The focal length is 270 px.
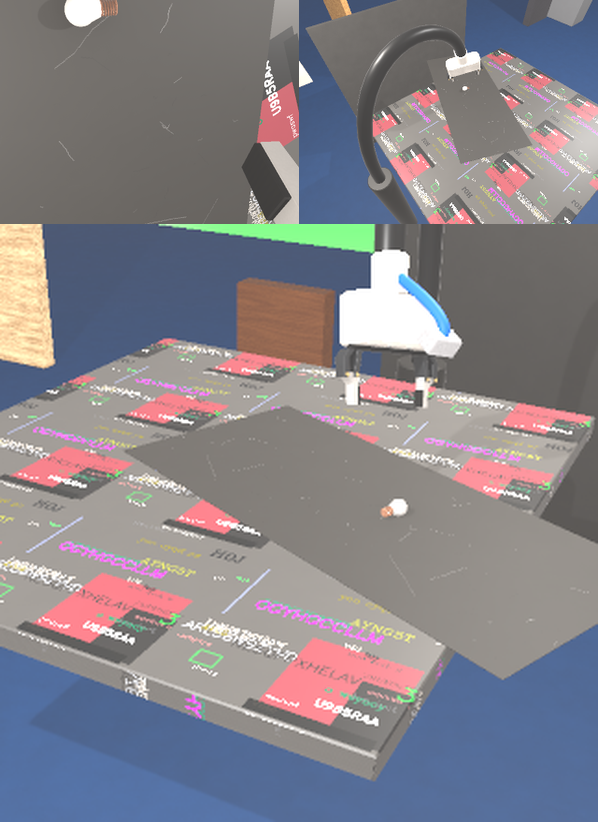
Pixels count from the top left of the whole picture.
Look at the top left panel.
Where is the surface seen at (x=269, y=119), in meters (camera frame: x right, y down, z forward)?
(0.126, 0.009, 0.308)

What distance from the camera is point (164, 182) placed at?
287mm

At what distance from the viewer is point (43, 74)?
0.202 m

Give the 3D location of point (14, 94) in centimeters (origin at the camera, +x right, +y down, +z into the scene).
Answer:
(-10.4, -1.4, 19.9)

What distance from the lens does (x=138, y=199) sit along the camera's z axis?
0.929 feet

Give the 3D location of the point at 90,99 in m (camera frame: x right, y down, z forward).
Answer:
(-0.049, -0.010, 0.224)

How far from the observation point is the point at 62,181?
0.242 m

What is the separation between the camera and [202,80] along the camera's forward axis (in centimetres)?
25.8

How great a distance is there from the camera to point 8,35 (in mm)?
184

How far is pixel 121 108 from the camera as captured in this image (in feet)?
0.780

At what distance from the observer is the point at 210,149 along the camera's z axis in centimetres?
29.3

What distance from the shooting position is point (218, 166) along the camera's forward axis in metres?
0.307
